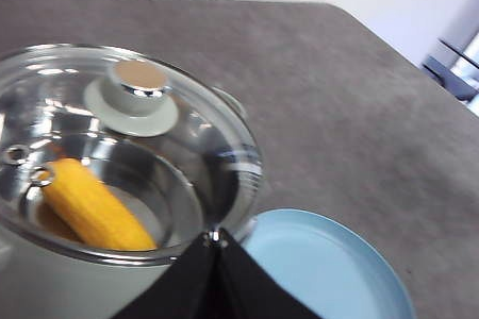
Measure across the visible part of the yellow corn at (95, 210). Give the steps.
Actual size ≈ 4.1 cm
Edge pixels: (74, 232), (112, 194)
Size in the image = √((112 - 74)² + (232 - 194)²) = 54 px
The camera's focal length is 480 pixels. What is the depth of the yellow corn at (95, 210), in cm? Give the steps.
Distance = focal length × actual size / size in the image = 480 × 4.1 / 54 = 36.4 cm
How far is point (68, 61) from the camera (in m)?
0.426
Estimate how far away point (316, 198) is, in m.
0.612
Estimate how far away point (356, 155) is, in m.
0.715
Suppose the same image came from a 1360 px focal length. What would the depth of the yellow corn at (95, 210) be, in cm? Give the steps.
Distance = focal length × actual size / size in the image = 1360 × 4.1 / 54 = 103.3 cm
